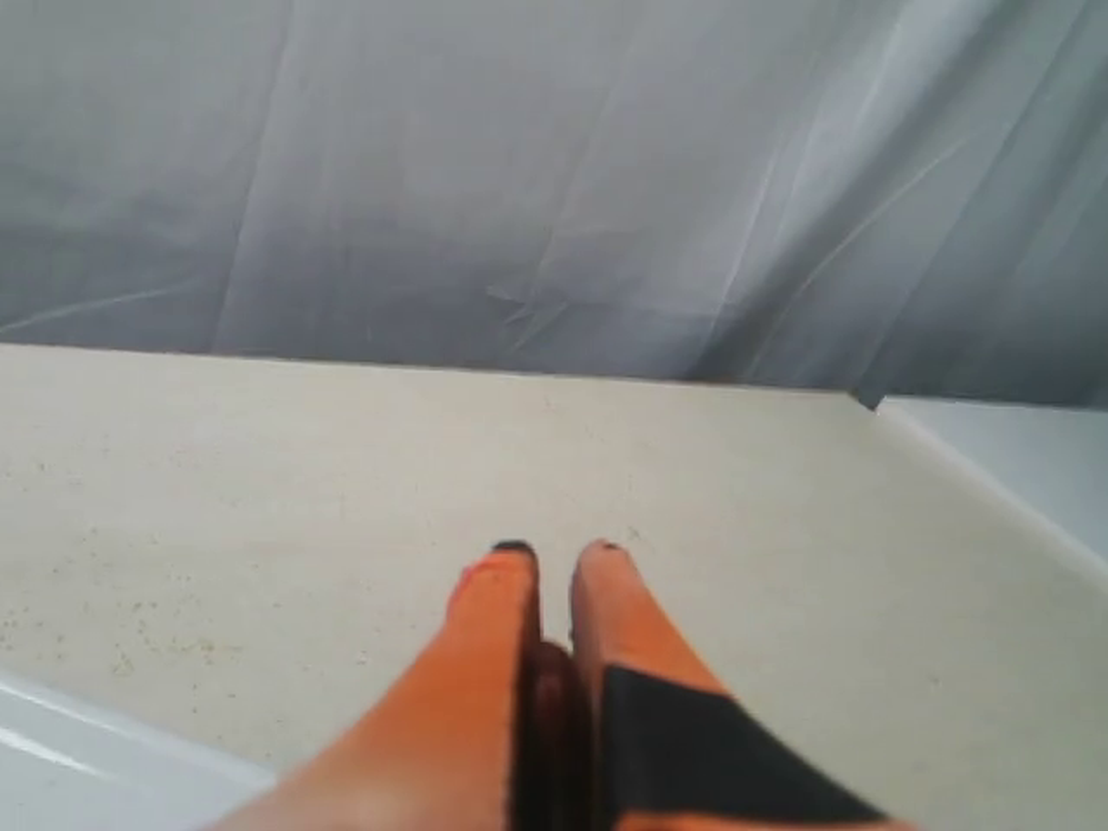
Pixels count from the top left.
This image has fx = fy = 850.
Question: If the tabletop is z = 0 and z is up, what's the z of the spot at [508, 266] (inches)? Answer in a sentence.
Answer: Its height is 1.5 in.

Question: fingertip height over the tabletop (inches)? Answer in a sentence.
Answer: I'd estimate 7.1 in.

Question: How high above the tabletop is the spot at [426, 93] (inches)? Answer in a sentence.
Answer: Its height is 5.9 in.

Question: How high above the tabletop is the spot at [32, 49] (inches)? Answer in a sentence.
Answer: Its height is 4.5 in.

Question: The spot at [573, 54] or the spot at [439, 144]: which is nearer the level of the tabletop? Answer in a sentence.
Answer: The spot at [439, 144] is lower.

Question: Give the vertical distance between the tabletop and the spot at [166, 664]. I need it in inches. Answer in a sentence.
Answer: It's 0.0 in up.

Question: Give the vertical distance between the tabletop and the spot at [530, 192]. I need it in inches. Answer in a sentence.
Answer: It's 4.0 in up.

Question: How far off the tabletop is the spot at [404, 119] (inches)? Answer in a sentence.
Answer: Its height is 5.1 in.

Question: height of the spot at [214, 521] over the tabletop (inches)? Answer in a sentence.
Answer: It's 0.0 in up.

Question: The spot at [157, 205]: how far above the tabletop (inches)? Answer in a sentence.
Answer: It's 1.5 in up.

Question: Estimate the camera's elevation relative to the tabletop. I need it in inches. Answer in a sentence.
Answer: It's 10.0 in up.

